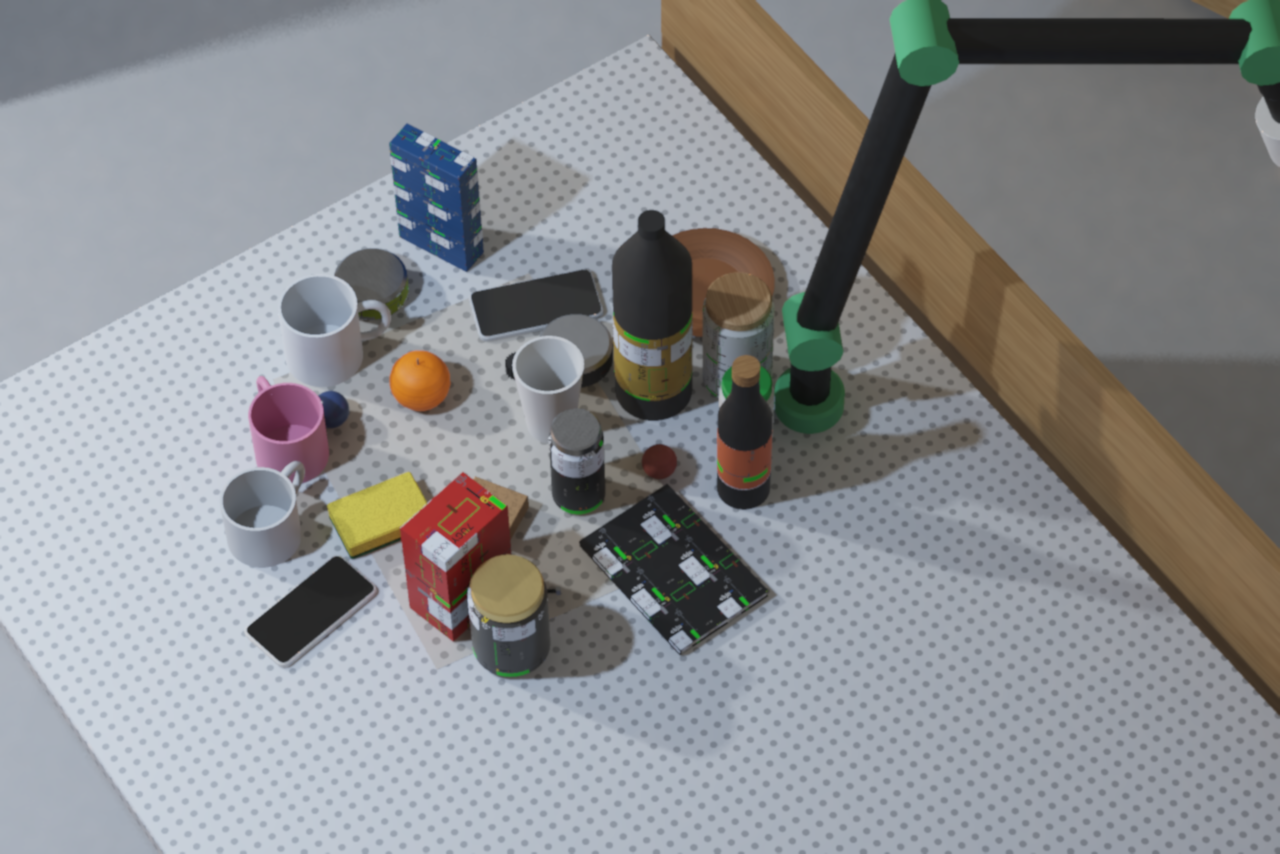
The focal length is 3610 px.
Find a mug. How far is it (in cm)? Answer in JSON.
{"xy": [288, 428], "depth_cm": 407.9}
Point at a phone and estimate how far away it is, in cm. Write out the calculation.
Location: (310, 611)
Edge pixels: (262, 650), (358, 571)
Apparent size = √((358 - 262)² + (650 - 571)²) = 124 px
True size ≈ 14.0 cm
Depth = focal length × true size / apparent size = 3610 × 14.0 / 124 = 407.6 cm
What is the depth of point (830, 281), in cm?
386.8
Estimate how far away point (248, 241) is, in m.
5.13
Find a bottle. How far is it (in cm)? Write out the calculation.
Location: (744, 439)
Edge pixels: (717, 432), (771, 432)
Apparent size = 771 - 717 = 54 px
True size ≈ 5.8 cm
Depth = focal length × true size / apparent size = 3610 × 5.8 / 54 = 387.7 cm
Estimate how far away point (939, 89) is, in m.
5.28
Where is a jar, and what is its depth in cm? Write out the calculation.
Location: (736, 325)
Edge pixels: (703, 334), (773, 335)
Apparent size = √((773 - 703)² + (335 - 334)²) = 70 px
True size ≈ 7.8 cm
Depth = focal length × true size / apparent size = 3610 × 7.8 / 70 = 402.3 cm
